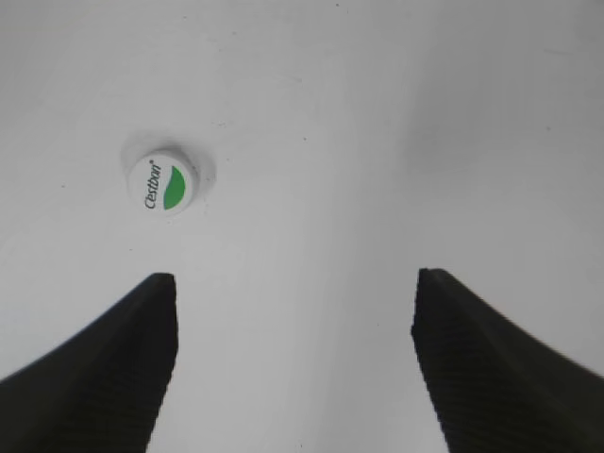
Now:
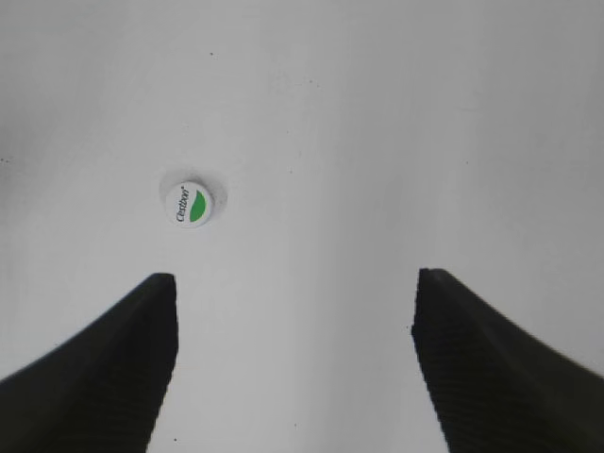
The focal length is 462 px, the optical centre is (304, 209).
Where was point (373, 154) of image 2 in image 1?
[418, 114]
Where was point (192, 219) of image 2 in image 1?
[166, 205]
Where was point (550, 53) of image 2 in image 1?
out of view
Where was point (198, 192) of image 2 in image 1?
[174, 169]
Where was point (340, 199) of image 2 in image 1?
[369, 177]
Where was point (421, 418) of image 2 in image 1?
hidden
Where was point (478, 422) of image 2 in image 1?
on the gripper
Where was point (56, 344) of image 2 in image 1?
[3, 356]
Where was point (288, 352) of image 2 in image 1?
[296, 365]
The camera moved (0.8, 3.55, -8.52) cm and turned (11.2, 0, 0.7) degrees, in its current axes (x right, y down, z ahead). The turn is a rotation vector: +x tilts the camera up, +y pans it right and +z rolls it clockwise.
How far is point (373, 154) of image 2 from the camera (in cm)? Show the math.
Same point in image 1: (418, 114)
Lens distortion: small
Corrected for the turn = (418, 114) rotated by (-11.2, 0, -0.7) degrees = (415, 204)
Parallax in y = 204 − 154 = 50 px
Pixels from centre = 204 − 209 = -5 px
Depth = (focal length × move down − pixels from centre × move ahead) / parallax = (462 × 3.55 − (-5) × (-8.52)) / 50 = (1640.1 − 42.6) / 50 = 1597.5 / 50 = 31.9 cm
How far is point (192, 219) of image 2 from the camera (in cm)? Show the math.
Same point in image 1: (166, 205)
Lens distortion: small
Corrected for the turn = (166, 205) rotated by (-11.2, 0, -0.7) degrees = (164, 298)
Parallax in y = 298 − 219 = 79 px
Pixels from centre = 298 − 209 = 89 px
Depth = (focal length × move down − pixels from centre × move ahead) / parallax = (462 × 3.55 − 89 × (-8.52)) / 79 = (1640.1 − (-758.28)) / 79 = 2398.38 / 79 = 30.4 cm
